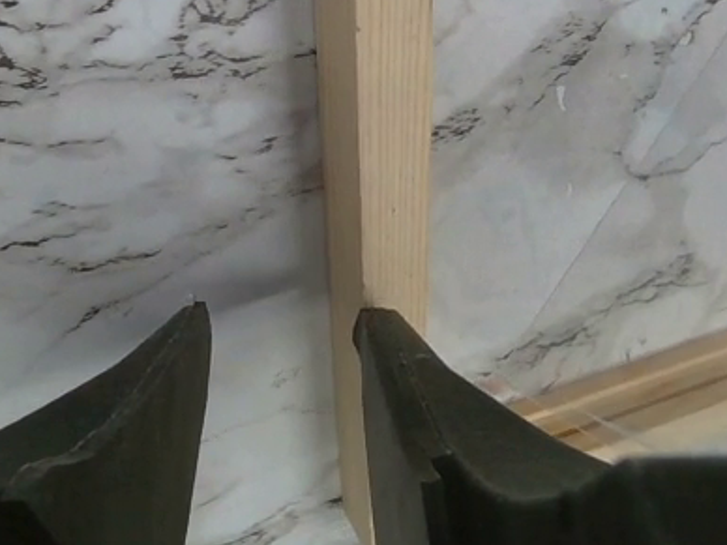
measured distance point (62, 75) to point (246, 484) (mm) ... 113
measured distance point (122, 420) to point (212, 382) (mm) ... 83
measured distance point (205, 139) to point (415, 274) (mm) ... 55
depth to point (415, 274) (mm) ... 163
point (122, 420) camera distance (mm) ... 86
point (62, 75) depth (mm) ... 124
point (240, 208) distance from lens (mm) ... 151
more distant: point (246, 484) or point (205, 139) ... point (246, 484)
